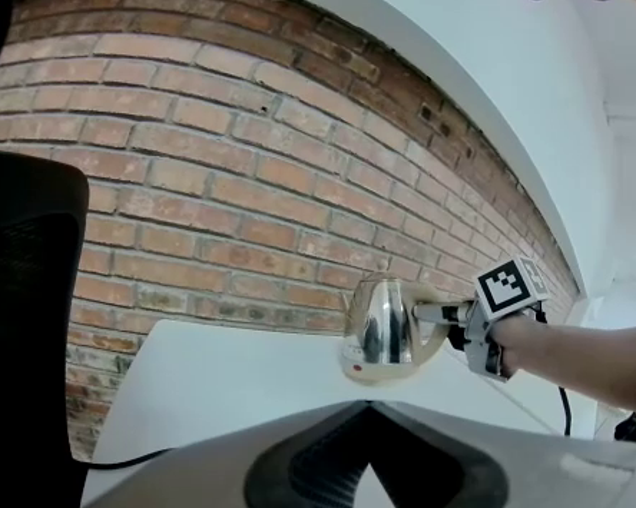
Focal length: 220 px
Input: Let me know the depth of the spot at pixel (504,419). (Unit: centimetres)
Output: roughly 27.3 centimetres
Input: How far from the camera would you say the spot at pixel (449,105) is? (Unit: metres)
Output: roughly 0.491 metres
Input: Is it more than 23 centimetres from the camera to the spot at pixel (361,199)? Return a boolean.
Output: true
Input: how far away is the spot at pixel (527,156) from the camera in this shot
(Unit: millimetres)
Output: roughly 453 millimetres
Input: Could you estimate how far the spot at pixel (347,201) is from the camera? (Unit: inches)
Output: roughly 18.9 inches
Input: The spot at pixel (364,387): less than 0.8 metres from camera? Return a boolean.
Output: true
